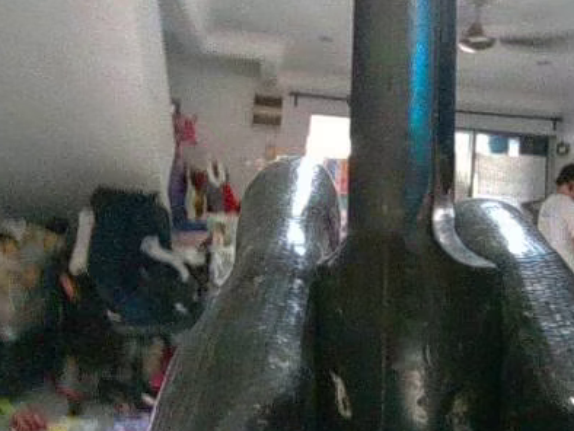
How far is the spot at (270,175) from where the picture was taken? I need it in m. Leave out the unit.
0.103

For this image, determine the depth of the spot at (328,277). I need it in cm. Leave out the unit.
6.9

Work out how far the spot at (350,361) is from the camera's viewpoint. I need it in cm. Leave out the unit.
6.7

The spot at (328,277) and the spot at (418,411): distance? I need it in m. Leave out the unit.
0.018

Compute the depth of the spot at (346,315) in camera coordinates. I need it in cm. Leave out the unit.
6.7

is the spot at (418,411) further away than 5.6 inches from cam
No.

